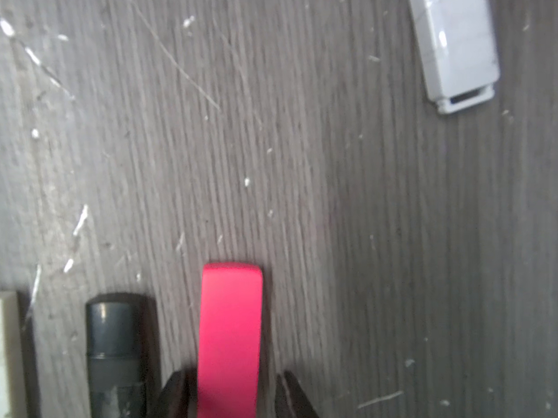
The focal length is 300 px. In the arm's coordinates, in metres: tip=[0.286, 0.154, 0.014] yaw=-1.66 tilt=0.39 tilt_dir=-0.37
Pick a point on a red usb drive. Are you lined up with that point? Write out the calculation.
Red usb drive: pixel (222, 396)
Going straight down, the gripper lands at: (239, 385)
Offset right in the picture ≈ -0.006 m
Offset up in the picture ≈ 0.004 m
Picture right, in the arm's axes = (cos(yaw), sin(yaw)) = (cos(-1.66), sin(-1.66)) = (-0.089, -0.996)
Picture up, in the arm's axes = (-sin(yaw), cos(yaw)) = (0.996, -0.089)
Move = offset right * picture right + offset up * picture up = -0.006 * (-0.089, -0.996) + 0.004 * (0.996, -0.089) = (0.005, 0.006) m
Target = tip + move = (0.286, 0.154) + (0.005, 0.006) = (0.291, 0.160) m
Length of the move = sqrt(0.005^2 + 0.006^2) = 0.008 m
Lined up (within 0.02 m)? 0.008 < 0.02, so yes
